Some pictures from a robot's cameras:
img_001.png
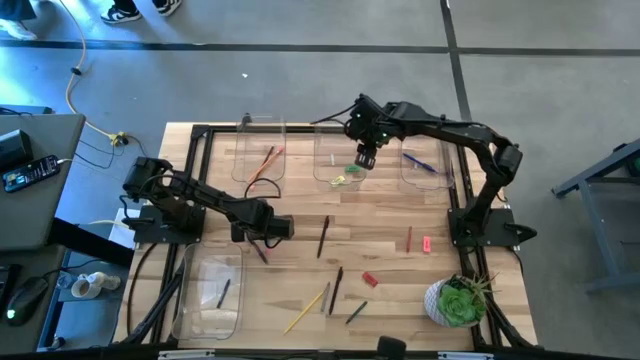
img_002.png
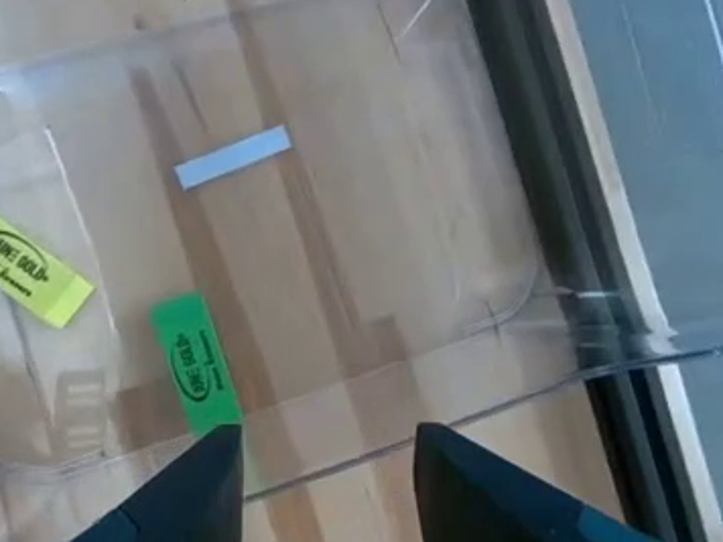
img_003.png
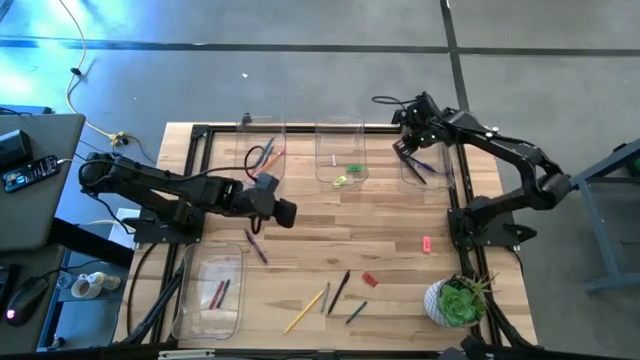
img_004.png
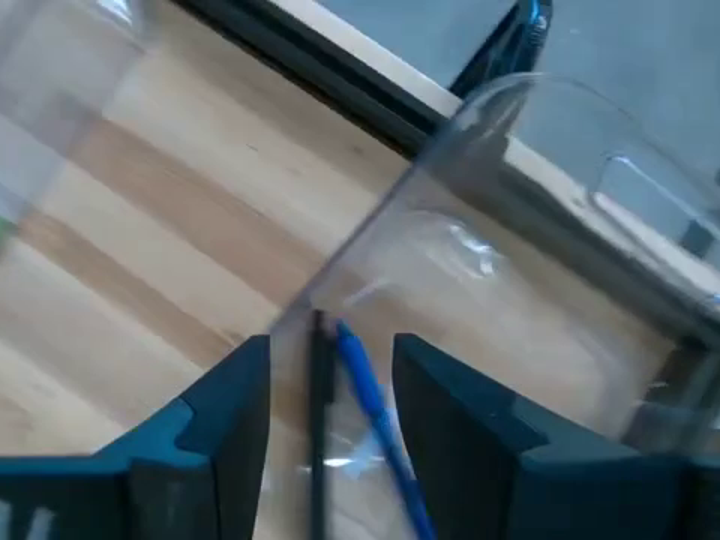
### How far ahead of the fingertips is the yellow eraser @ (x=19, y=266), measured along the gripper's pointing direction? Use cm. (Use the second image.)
12.8 cm

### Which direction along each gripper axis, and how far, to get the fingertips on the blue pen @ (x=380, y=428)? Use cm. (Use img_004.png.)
3.1 cm right; 9.3 cm down; 9.0 cm forward

